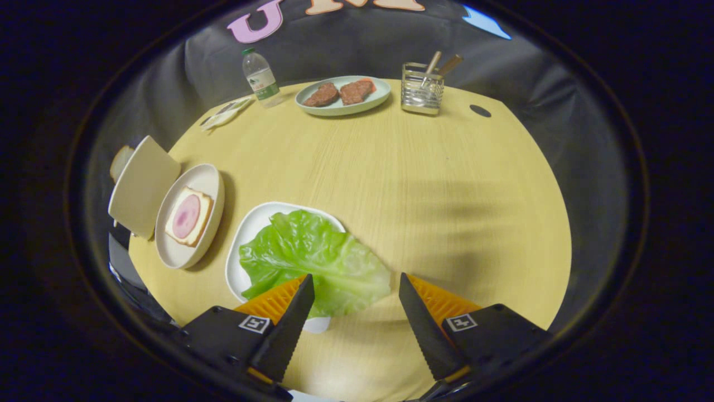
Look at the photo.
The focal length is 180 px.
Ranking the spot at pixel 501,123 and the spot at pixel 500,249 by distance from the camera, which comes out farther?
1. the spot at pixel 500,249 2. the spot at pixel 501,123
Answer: 2
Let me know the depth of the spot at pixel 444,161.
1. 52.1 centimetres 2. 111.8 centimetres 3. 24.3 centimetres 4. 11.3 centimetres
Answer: 3
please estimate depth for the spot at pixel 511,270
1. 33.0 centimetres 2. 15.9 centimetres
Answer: 2
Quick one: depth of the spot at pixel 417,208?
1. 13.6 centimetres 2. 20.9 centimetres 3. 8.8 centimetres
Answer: 2
